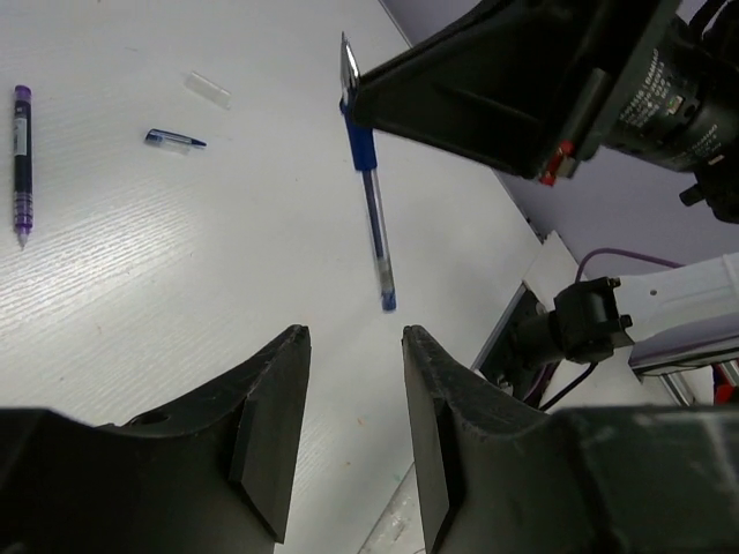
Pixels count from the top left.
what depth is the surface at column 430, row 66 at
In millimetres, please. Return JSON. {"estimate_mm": 185}
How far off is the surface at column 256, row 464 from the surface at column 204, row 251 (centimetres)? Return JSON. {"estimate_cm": 31.5}
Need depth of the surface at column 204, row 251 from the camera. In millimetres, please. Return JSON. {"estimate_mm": 369}
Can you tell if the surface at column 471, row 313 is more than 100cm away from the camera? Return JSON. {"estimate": false}
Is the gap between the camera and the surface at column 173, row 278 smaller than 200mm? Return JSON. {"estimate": false}
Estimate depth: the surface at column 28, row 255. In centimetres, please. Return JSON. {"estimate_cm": 28.8}
